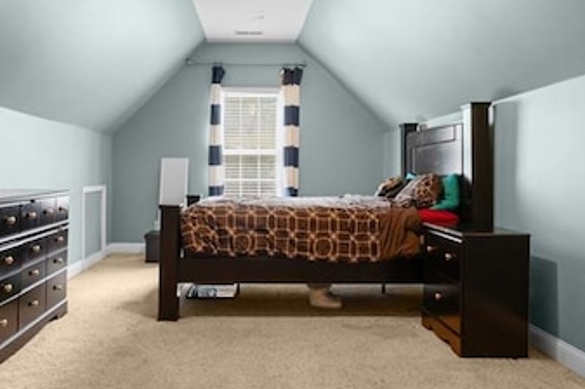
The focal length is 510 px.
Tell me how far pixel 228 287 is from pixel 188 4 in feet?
8.97

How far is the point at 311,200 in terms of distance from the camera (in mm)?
4399

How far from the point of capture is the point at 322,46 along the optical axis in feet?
19.3

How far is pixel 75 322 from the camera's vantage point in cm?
349

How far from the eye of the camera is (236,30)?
6020 millimetres

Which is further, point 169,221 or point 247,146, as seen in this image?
point 247,146

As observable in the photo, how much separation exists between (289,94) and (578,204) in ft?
13.9

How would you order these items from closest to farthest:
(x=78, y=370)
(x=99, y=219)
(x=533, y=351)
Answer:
(x=78, y=370), (x=533, y=351), (x=99, y=219)

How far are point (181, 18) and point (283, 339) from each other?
11.0 feet

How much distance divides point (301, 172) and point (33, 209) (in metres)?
4.15

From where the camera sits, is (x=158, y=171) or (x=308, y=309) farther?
(x=158, y=171)

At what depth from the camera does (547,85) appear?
314cm

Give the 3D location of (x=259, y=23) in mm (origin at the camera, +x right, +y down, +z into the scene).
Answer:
(-396, -1955, 5721)

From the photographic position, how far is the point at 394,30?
4120 mm

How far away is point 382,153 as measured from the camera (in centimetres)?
681

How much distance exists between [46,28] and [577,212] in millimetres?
3394

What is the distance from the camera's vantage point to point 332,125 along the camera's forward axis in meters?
6.80

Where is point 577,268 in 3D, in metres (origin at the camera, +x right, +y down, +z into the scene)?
(1.51, 0.39, 2.90)

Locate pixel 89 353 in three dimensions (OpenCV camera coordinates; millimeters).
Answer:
(-1182, 914, 2896)

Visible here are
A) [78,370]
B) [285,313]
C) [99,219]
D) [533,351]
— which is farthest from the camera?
[99,219]

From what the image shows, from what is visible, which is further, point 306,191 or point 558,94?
point 306,191

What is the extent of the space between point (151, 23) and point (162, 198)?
2449 millimetres

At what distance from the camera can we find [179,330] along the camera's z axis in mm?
3372
